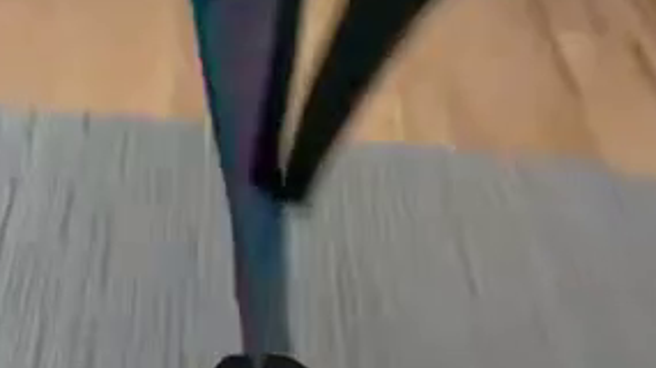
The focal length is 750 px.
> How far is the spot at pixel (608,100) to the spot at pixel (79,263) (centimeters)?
It's about 28.2 cm.
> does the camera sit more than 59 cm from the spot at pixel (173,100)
no
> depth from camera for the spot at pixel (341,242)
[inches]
The depth is 11.2 in.
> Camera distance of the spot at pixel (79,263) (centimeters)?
The camera is 24.7 cm from the spot at pixel (79,263).
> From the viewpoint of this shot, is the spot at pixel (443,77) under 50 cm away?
yes
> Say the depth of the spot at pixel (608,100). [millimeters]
Maybe 407 mm.
